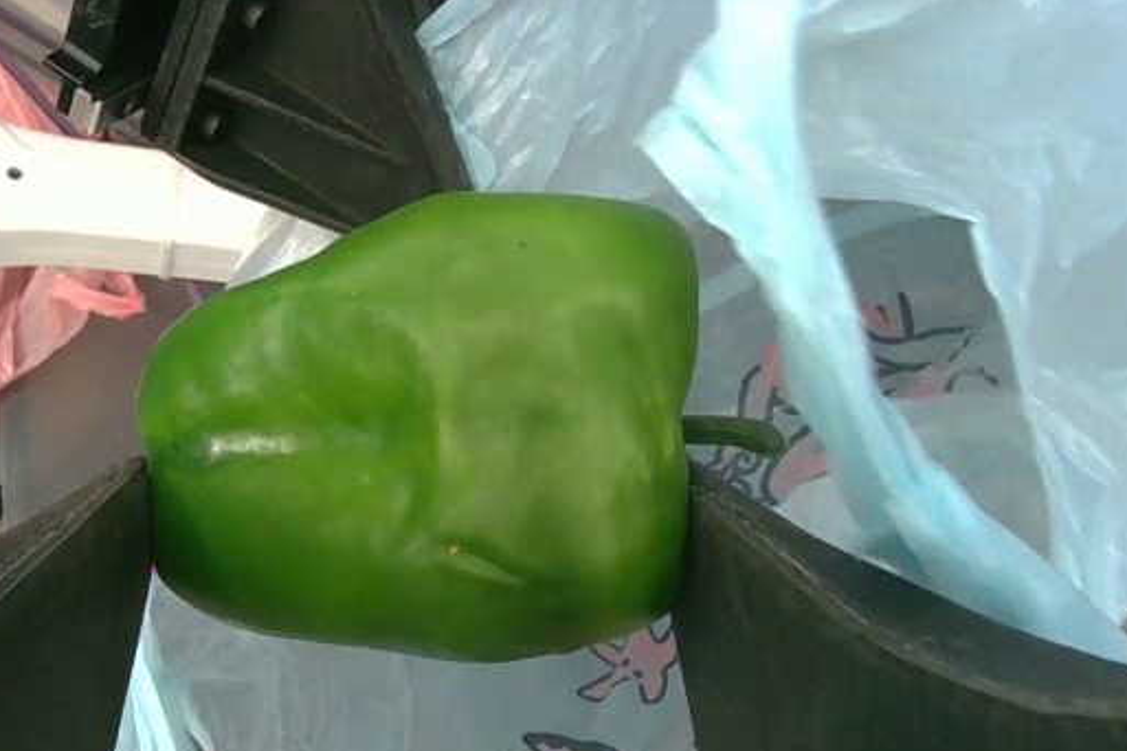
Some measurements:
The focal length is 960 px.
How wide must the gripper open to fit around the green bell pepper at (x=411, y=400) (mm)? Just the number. 78
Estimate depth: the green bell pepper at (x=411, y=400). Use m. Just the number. 0.124
